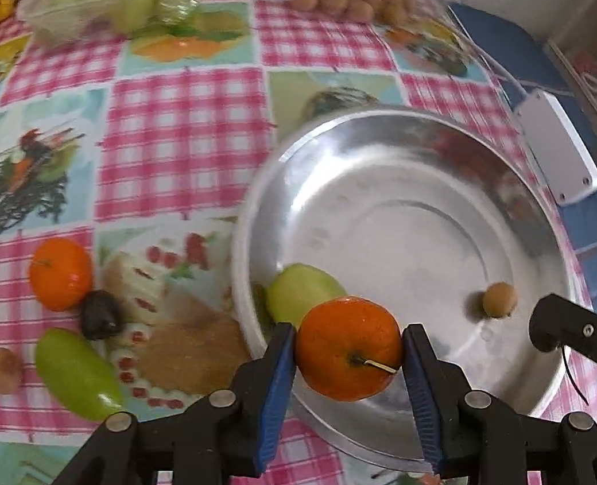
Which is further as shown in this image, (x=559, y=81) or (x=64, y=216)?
(x=559, y=81)

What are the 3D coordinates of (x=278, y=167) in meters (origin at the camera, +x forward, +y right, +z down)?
(0.196, -0.012, -0.042)

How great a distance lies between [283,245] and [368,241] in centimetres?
5.6

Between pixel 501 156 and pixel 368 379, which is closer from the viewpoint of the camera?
pixel 368 379

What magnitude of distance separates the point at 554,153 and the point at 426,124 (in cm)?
15.8

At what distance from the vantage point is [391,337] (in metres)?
0.108

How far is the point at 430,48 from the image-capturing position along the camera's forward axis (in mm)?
318

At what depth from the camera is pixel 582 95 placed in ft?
1.282

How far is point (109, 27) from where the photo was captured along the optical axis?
0.241 meters

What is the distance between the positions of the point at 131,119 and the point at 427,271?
236 millimetres

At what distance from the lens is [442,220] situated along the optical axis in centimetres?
24.0

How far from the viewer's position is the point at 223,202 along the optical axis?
217 mm

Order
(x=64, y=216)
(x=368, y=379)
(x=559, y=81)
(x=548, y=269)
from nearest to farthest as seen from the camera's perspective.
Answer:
(x=368, y=379), (x=64, y=216), (x=548, y=269), (x=559, y=81)

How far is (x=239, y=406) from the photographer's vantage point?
76mm

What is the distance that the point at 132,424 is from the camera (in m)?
0.068

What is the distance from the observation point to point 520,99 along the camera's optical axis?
0.322m

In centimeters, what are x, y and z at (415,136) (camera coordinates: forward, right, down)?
(23.9, 8.4, -7.8)

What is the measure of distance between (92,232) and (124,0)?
7.53 inches

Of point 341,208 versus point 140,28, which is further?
point 140,28

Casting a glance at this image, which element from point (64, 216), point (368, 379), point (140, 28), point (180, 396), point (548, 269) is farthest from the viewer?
point (140, 28)

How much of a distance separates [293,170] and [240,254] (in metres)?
0.065

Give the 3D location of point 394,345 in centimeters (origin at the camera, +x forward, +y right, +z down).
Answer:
(10.8, 3.0, 3.3)

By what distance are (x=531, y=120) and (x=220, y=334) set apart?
344 mm
